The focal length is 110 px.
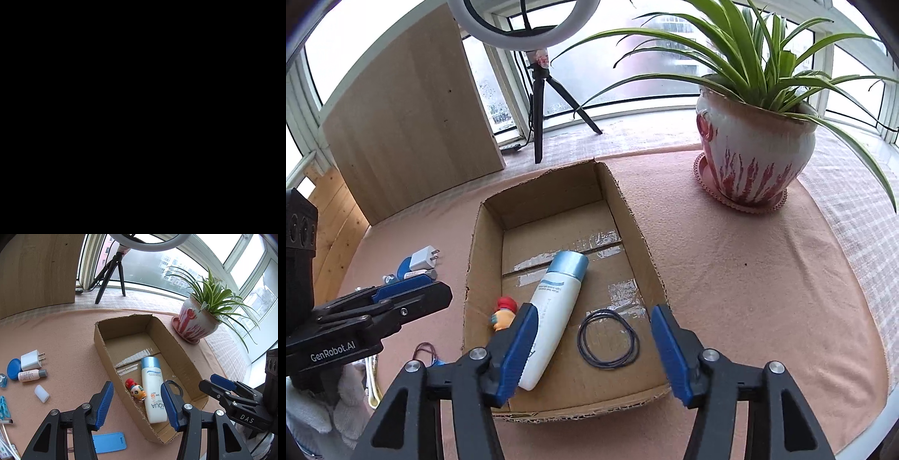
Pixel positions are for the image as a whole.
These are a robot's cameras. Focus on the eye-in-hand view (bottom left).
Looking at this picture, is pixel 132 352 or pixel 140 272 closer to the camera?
pixel 132 352

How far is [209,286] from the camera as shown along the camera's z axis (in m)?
0.203

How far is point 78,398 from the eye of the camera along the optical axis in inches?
6.78

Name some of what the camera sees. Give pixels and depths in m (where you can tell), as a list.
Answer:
- small red-capped doll keychain [136, 389]: 0.199 m
- blue clip [3, 407]
- white charger [31, 360]
- white cap [42, 393]
- blue lid [14, 369]
- white sunscreen bottle [153, 390]: 0.200 m

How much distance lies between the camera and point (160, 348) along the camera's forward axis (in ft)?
1.011

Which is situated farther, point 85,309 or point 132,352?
point 85,309

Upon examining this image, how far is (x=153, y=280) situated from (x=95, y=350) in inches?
20.24

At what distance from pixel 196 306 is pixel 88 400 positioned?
1.249 ft

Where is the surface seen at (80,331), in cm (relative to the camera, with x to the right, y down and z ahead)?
(-14.9, -4.1, 26.0)

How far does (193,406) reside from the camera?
6.9 cm

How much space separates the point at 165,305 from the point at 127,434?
1.843 ft

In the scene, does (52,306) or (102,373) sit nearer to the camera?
(102,373)

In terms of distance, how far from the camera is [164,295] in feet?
2.070

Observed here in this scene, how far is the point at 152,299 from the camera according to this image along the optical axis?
1.723ft

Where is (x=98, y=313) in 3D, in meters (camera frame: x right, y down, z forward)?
(-0.122, -0.104, 0.321)

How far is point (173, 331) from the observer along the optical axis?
40.8 centimetres

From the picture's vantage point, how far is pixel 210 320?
11.87 inches

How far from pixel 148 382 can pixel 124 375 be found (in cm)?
5.3
